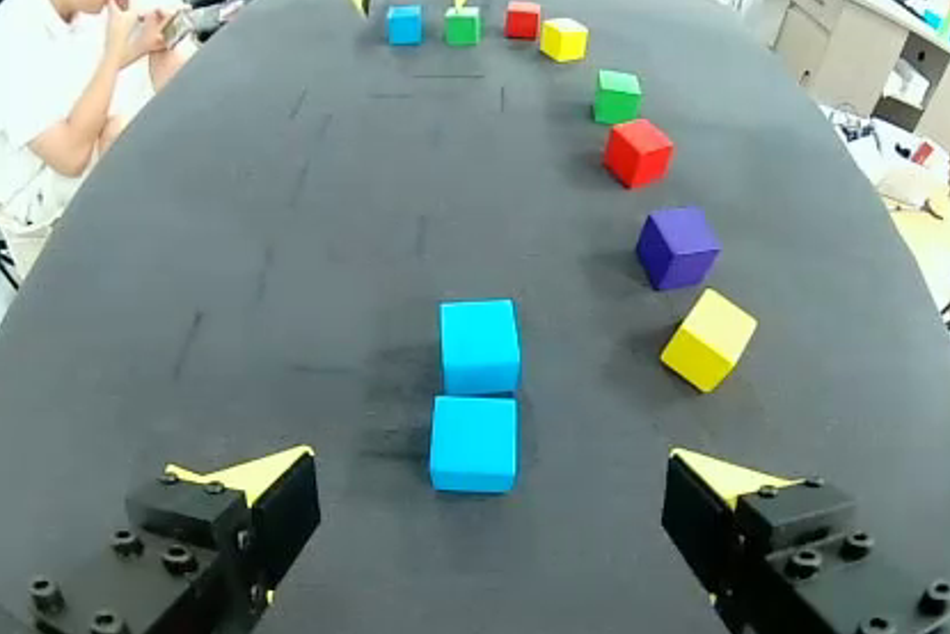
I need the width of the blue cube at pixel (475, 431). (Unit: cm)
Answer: 3.1 centimetres
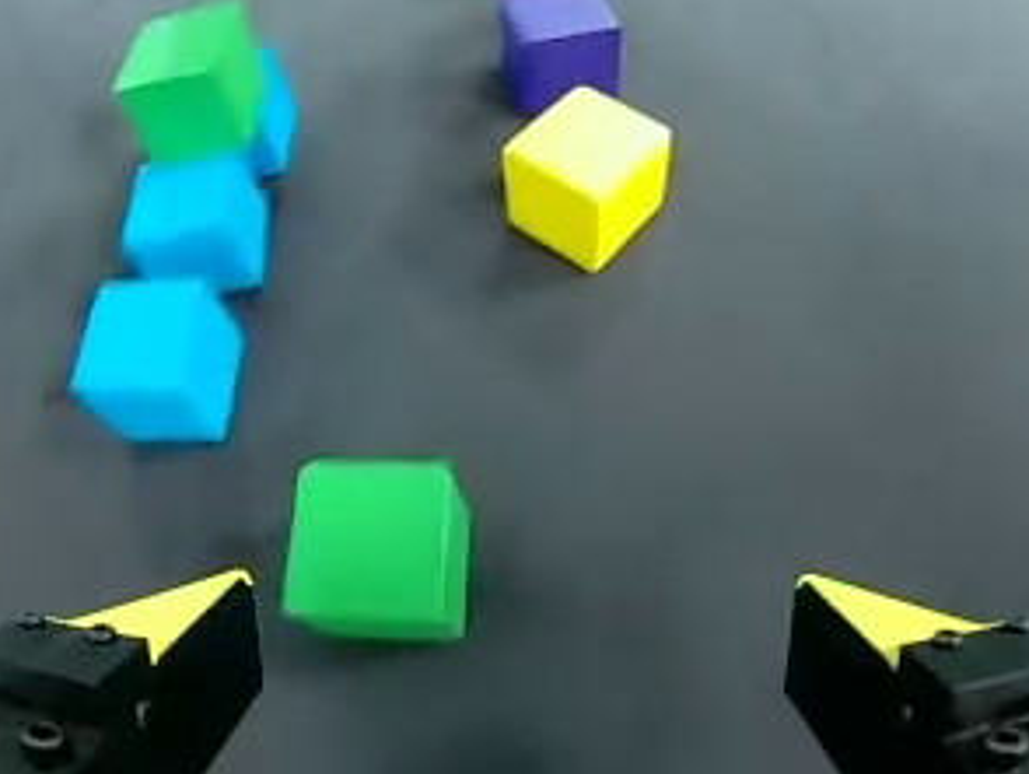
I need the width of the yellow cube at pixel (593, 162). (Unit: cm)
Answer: 4.4 centimetres
